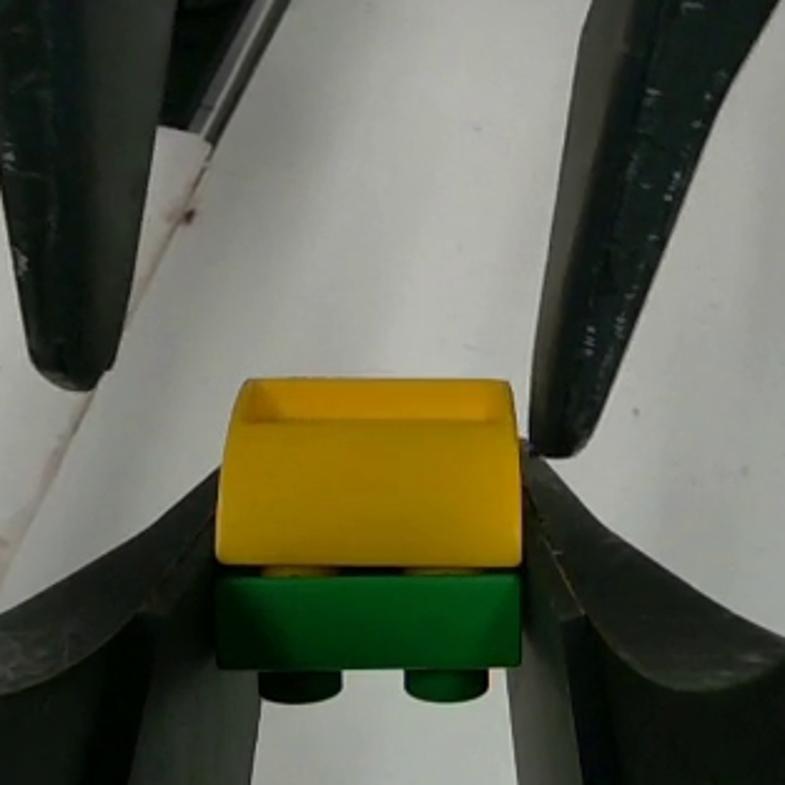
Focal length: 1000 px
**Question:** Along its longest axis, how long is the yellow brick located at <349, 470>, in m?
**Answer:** about 0.032 m

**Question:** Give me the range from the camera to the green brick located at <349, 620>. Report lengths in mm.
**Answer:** about 103 mm

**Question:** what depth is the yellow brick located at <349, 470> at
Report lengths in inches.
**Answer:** about 4.2 in

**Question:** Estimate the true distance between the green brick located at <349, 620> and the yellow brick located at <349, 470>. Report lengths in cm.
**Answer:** about 1.6 cm

